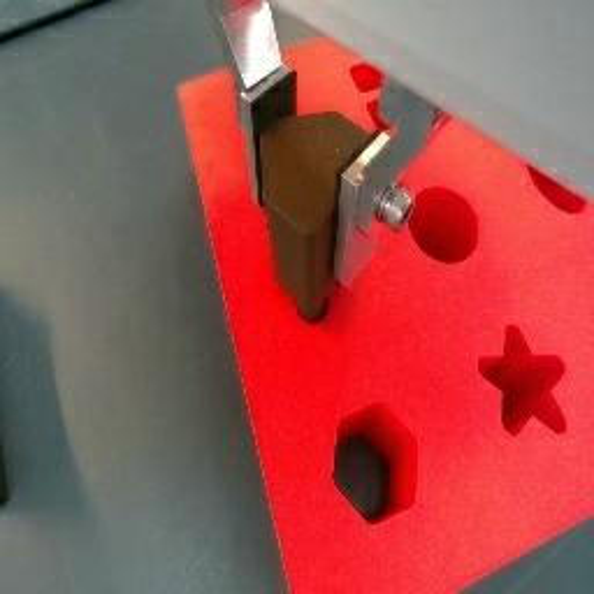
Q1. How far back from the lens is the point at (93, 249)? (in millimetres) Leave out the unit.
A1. 235

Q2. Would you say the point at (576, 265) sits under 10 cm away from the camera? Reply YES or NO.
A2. NO

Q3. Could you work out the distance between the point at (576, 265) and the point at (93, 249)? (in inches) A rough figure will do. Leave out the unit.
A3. 11

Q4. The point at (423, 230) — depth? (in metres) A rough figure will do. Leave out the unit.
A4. 0.21

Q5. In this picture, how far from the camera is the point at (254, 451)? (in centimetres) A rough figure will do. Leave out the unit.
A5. 19

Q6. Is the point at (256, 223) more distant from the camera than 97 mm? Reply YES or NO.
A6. YES

